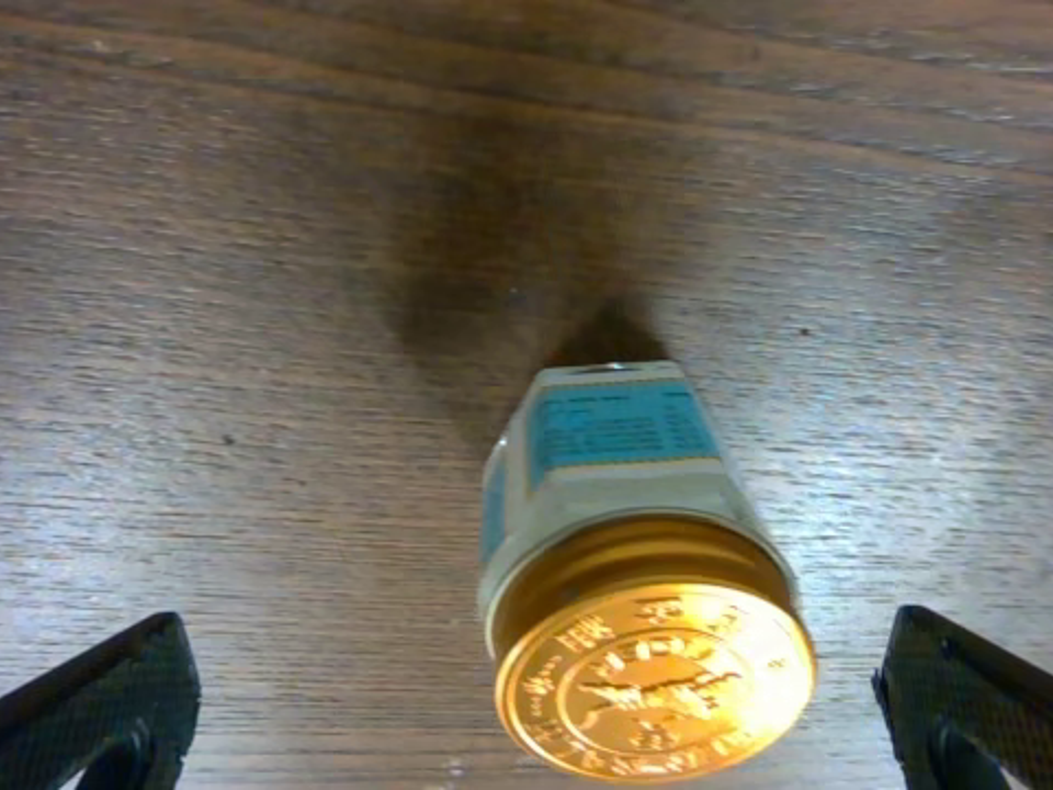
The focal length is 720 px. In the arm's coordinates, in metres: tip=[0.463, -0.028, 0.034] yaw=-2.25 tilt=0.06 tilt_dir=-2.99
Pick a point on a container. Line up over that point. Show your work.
Container: pixel (648, 646)
Where the gripper would land: (538, 648)
Gap right in the image ≈ 0.013 m
Gap up in the image ≈ 0.011 m
Image right, in the arm's axes = (cos(yaw), sin(yaw)) = (cos(-2.25), sin(-2.25)) = (-0.628, -0.778)
Image up, in the arm's axes = (-sin(yaw), cos(yaw)) = (0.778, -0.628)
Move = gap right × image right + gap up × image up = 0.013 × (-0.628, -0.778) + 0.011 × (0.778, -0.628) = (0.000, -0.017) m
New position = tip + move = (0.463, -0.028) + (0.000, -0.017) = (0.463, -0.045) m
Length of the move = √(0.000² + (-0.017)²) = 0.017 m
Already lined up (within 0.02 m)? 0.017 < 0.02, so yes
